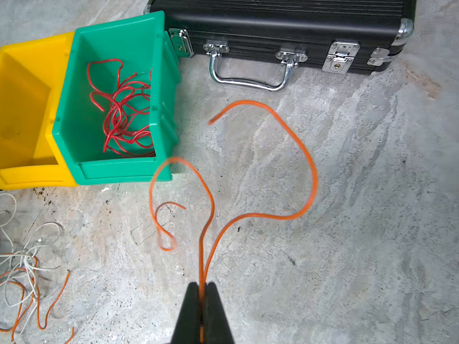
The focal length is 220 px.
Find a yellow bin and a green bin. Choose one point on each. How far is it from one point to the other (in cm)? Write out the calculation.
Yellow bin: pixel (11, 145), depth: about 30.6 cm
Green bin: pixel (133, 40), depth: about 28.5 cm
Difference in the image plane: about 21.3 cm
Depth difference = 30.6 - 28.5 = 2.1 cm
Distance = sqrt(difference in the image plane^2 + depth difference^2) = sqrt(21.3^2 + 2.1^2) = 21.4 cm
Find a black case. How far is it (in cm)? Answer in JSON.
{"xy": [267, 13], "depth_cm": 24.5}
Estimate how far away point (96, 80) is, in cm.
29.9
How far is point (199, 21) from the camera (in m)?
0.269
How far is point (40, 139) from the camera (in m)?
0.344
